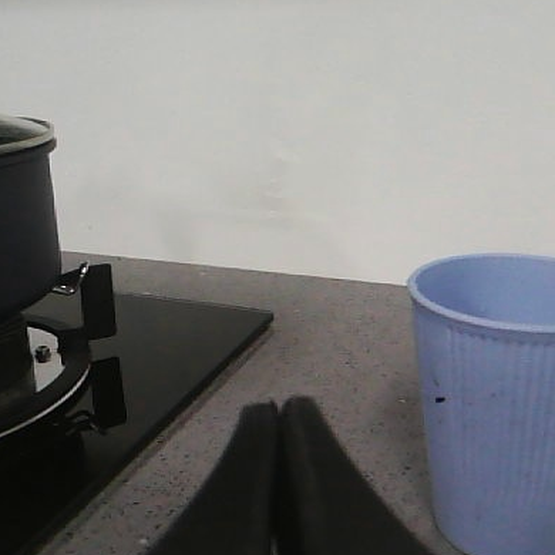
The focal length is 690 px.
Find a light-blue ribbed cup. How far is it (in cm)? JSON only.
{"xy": [520, 335], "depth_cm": 22.7}
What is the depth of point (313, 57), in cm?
56.0
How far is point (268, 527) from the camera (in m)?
0.071
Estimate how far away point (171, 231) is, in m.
0.646
